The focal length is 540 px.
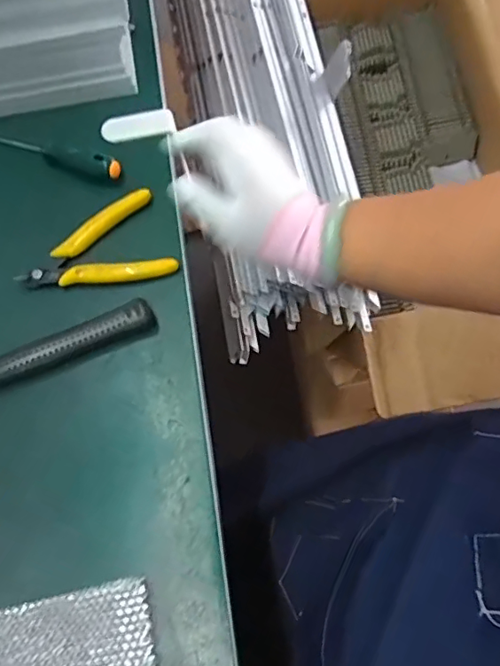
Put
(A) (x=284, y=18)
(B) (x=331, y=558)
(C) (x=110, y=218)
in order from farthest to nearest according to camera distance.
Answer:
(A) (x=284, y=18) > (C) (x=110, y=218) > (B) (x=331, y=558)

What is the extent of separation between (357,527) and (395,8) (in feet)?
2.764

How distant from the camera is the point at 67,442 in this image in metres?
0.383

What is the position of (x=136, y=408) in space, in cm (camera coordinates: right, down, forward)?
(-8.3, 5.6, 39.4)

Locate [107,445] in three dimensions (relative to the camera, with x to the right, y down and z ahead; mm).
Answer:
(-101, 82, 382)

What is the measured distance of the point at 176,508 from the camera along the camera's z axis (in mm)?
360

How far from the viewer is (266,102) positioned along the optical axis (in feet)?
2.234

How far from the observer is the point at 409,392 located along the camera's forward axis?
1.985ft

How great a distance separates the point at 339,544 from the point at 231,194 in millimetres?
284

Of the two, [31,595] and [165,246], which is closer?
[31,595]

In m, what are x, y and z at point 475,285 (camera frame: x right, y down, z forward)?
(0.155, -0.032, 0.365)

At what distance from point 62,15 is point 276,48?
0.325 metres

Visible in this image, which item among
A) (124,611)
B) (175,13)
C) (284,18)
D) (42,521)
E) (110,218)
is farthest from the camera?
(175,13)

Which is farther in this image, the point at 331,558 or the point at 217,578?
the point at 331,558

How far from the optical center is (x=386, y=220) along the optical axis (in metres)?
0.371

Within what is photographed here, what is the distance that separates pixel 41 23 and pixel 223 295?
287mm

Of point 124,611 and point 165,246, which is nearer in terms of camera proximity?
point 124,611

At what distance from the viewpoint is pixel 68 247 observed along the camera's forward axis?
453mm

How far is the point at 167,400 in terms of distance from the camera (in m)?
0.395

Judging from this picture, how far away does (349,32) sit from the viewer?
3.030 ft

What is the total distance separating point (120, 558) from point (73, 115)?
1.269ft

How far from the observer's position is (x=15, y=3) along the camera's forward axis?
450 mm

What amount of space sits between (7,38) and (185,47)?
13.99 inches
